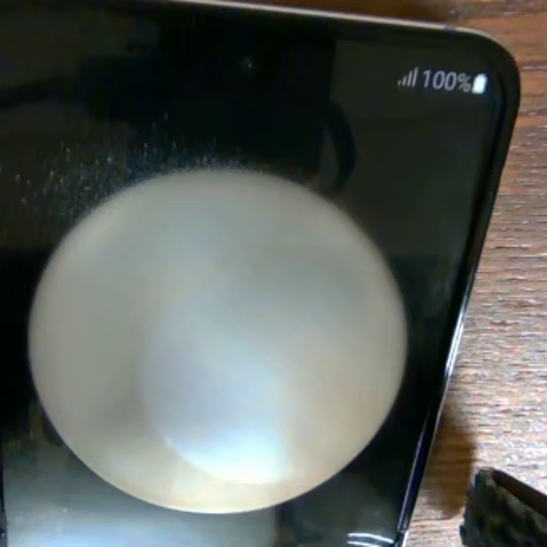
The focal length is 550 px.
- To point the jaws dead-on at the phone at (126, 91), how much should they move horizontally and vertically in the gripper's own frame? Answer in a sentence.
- Move the gripper 0.5 in to the left and 2.6 in up.
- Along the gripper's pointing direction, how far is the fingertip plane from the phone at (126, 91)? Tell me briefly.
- Still 0.4 in.
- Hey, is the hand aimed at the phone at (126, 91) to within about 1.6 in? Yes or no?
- No
